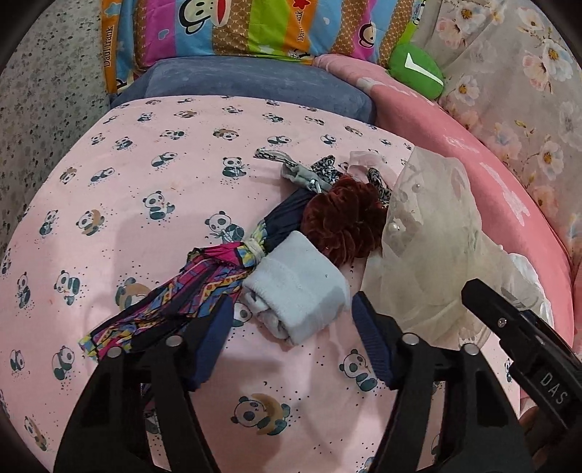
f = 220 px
Question: Can I get the width of the rolled pale grey cloth at 297,287?
Options: 389 millimetres | 55 millimetres | 105 millimetres | 202 millimetres
Answer: 55 millimetres

Question: In this picture, how far from the camera is the rolled pale grey cloth at 297,287?
Options: 27 millimetres | 12 millimetres | 125 millimetres | 58 millimetres
Answer: 125 millimetres

